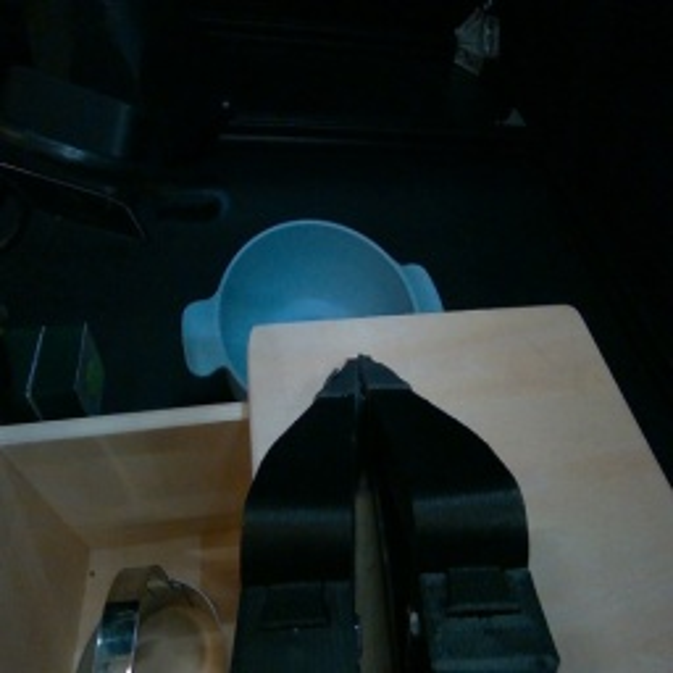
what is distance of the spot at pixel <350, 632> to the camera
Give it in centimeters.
Depth: 7 cm.
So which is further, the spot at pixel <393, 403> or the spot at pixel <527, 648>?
Farther: the spot at pixel <393, 403>
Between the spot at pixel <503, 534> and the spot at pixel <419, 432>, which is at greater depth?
That would be the spot at pixel <419, 432>.
